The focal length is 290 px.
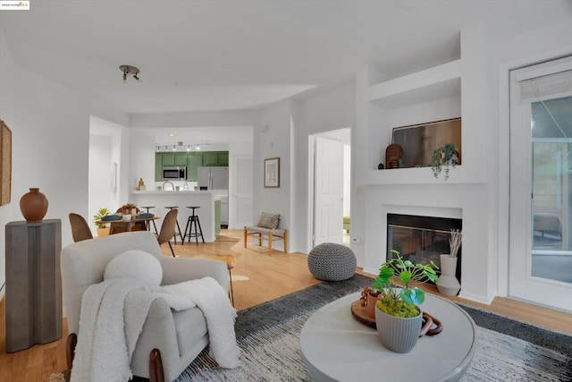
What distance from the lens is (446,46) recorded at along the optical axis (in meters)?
3.12

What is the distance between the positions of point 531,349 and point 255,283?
8.12ft

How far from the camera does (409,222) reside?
352 centimetres

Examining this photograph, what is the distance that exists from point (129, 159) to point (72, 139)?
154 centimetres

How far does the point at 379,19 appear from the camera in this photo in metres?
2.64

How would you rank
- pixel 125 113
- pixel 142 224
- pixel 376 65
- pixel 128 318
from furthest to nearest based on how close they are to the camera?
1. pixel 125 113
2. pixel 142 224
3. pixel 376 65
4. pixel 128 318

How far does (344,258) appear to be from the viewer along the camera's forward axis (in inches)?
132

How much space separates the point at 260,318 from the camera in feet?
7.89

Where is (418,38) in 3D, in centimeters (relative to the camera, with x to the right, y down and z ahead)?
(139, -159, 299)

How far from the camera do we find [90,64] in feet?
11.7

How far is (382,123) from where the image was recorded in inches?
146

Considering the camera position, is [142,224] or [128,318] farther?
[142,224]

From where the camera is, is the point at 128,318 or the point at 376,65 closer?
the point at 128,318

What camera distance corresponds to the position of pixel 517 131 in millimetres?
2871

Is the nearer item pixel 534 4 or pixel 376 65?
pixel 534 4

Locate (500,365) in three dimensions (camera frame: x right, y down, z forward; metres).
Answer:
(1.34, 1.09, 1.79)

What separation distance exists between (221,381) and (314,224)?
3.33 m

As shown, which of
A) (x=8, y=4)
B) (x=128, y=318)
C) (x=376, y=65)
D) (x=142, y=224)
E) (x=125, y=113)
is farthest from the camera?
(x=125, y=113)

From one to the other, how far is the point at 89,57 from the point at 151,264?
297 cm

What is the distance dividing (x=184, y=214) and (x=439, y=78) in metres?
5.12

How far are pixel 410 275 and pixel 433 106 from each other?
111 inches

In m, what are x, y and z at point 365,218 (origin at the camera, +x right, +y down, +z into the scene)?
(1.05, 0.36, 3.75)

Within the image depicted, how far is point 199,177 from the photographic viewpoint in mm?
8891
